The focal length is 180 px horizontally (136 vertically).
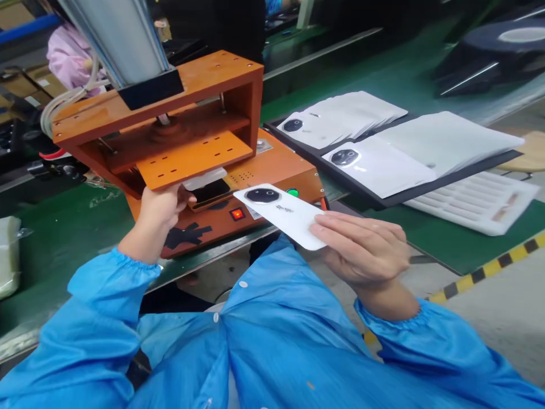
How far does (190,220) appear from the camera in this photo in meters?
0.312

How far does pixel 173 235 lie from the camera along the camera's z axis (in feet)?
0.999

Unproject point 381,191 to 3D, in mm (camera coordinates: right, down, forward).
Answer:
(205, -35, 482)

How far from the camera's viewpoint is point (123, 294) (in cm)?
17.1

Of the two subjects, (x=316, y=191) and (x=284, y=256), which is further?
(x=284, y=256)

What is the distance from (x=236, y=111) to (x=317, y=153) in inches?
10.67

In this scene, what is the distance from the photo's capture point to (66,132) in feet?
0.483

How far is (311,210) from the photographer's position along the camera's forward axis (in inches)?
11.59

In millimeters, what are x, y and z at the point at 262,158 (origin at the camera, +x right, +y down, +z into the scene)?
(-24, -128, 407)

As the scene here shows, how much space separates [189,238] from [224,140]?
0.783 ft

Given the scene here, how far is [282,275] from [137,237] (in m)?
0.414

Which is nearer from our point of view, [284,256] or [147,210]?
[147,210]

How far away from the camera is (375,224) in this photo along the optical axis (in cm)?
25.7

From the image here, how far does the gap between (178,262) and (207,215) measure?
6.36 inches

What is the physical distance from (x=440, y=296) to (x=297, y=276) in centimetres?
97.8

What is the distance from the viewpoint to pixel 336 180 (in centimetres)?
51.8

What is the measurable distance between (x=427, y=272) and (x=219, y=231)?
1.172 meters

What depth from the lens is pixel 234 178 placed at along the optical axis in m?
0.367

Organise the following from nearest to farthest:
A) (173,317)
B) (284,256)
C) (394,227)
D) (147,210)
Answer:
1. (147,210)
2. (394,227)
3. (173,317)
4. (284,256)

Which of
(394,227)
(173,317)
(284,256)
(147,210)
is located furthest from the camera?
(284,256)

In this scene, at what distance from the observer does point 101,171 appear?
20.3 centimetres

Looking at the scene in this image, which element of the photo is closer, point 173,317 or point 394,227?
point 394,227

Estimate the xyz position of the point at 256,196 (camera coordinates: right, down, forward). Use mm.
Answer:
(-27, -17, 309)
